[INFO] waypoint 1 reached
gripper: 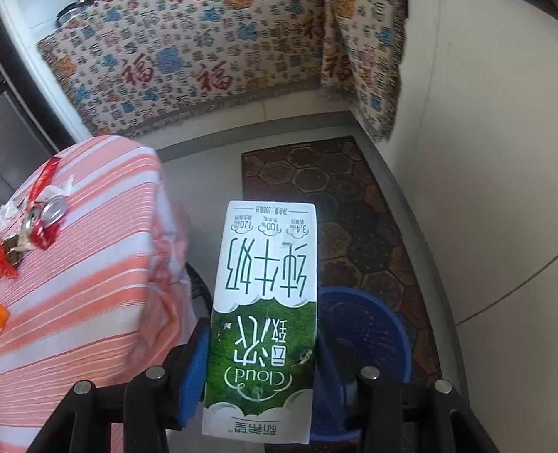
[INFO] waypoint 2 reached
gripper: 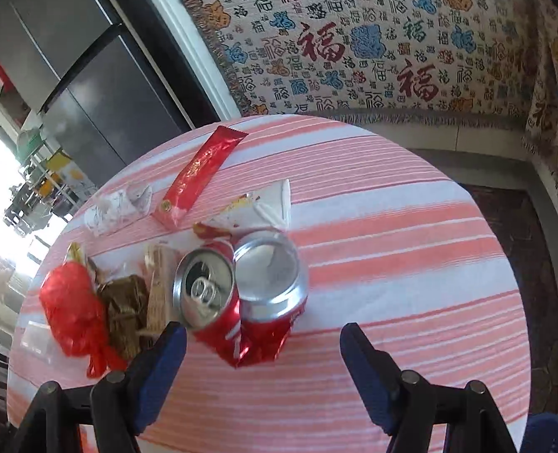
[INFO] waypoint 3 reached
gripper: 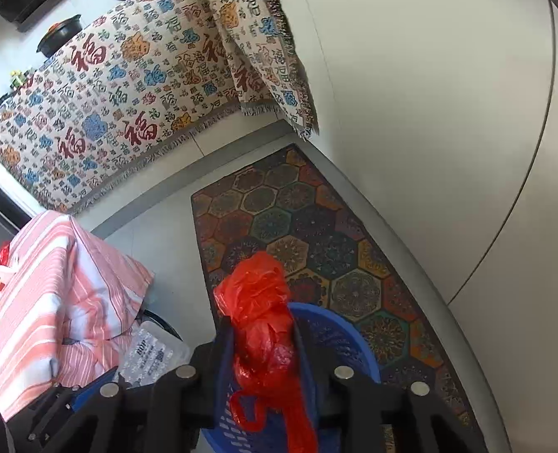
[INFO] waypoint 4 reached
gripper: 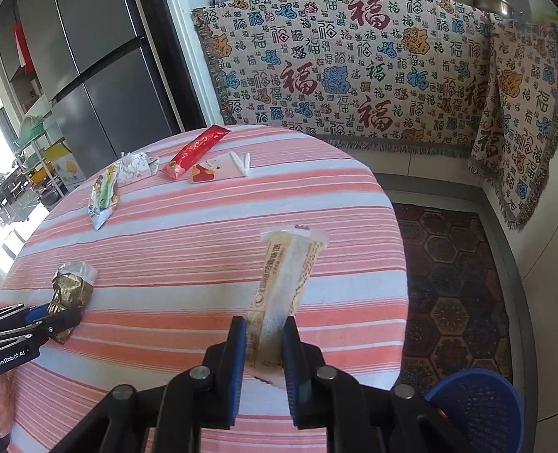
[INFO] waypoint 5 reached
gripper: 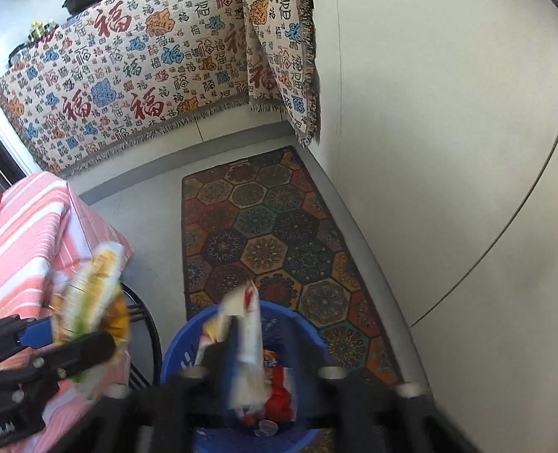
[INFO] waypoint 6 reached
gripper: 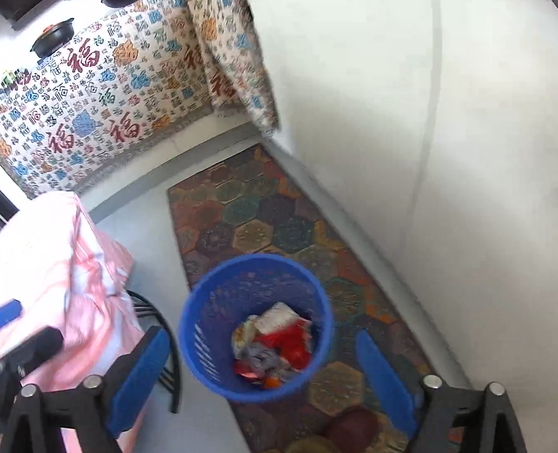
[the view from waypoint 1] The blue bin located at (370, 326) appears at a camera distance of 43.1 centimeters.
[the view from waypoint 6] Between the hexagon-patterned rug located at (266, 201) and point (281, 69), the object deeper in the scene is the hexagon-patterned rug located at (266, 201).
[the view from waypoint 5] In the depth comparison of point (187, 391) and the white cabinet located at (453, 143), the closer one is point (187, 391).
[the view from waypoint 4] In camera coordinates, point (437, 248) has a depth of 74.5 centimeters.
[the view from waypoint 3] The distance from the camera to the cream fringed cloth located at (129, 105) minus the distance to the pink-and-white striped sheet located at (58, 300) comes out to 45.3 centimeters.
